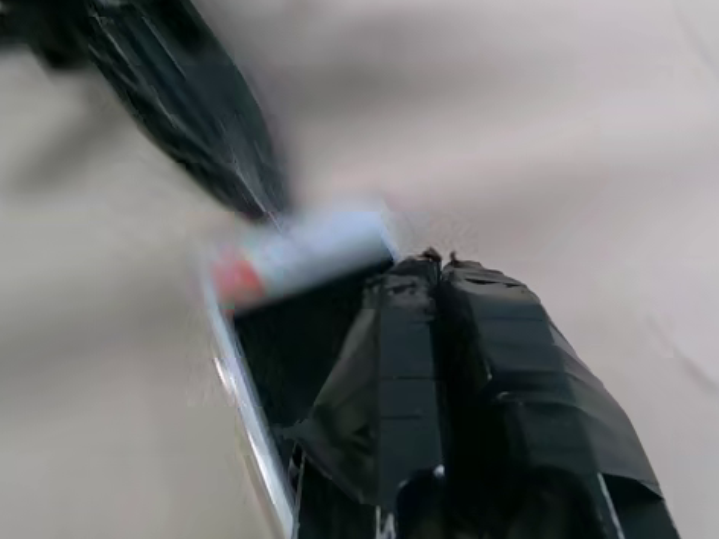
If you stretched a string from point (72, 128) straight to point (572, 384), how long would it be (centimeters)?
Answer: About 16.7 centimeters.
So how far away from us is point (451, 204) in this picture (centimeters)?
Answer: About 18.3 centimeters.
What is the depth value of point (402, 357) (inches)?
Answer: About 2.6 inches.
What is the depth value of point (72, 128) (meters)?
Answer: About 0.178 meters.
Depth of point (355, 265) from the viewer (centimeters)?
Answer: About 17.1 centimeters.
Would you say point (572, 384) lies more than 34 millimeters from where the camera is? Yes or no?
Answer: Yes.
